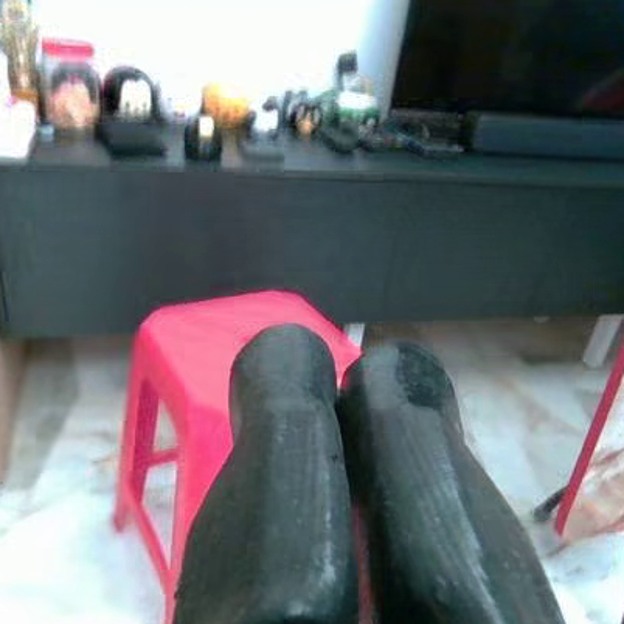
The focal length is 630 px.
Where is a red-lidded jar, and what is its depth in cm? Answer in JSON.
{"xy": [72, 86], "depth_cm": 119.1}
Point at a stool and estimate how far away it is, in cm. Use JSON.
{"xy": [185, 346], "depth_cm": 82.5}
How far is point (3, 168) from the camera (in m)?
1.012
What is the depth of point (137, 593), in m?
0.982
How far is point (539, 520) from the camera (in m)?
1.230
